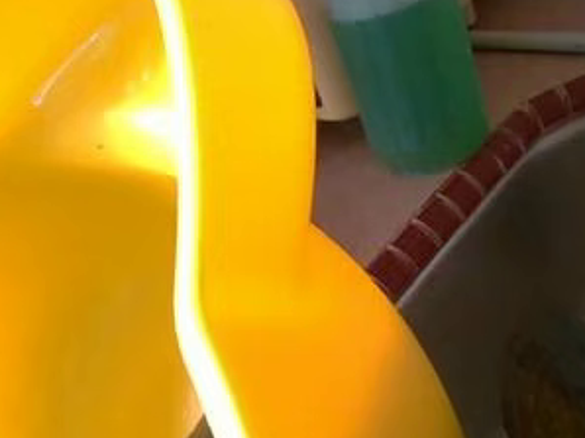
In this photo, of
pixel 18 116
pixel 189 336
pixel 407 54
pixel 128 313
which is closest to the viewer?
pixel 189 336

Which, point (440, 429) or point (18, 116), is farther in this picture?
point (18, 116)

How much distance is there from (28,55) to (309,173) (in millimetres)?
52

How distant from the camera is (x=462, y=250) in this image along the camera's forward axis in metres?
0.36

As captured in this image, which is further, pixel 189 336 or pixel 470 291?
pixel 470 291

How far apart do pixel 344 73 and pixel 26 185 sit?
27.4 centimetres

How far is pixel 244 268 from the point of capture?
64mm

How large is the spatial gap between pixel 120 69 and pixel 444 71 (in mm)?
262

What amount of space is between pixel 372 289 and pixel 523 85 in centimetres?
36.0

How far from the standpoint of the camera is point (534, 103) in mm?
402

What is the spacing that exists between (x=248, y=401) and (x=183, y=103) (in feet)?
0.08

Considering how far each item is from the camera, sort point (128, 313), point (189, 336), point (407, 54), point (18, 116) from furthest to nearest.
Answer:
1. point (407, 54)
2. point (128, 313)
3. point (18, 116)
4. point (189, 336)

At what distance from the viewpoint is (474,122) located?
1.231ft

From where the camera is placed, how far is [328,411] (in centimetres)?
6.4

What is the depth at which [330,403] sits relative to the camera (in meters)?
0.06

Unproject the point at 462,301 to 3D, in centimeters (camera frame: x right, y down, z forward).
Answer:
(8.0, 3.9, 36.4)

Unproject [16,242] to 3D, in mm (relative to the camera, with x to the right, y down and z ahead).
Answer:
(-46, 4, 135)

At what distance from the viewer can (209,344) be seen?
58 millimetres

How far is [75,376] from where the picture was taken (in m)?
0.15

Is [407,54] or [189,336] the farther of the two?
[407,54]

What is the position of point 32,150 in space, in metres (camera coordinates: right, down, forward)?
(-0.039, -0.010, 0.123)

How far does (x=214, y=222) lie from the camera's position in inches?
2.46

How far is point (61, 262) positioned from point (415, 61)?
24.1 centimetres
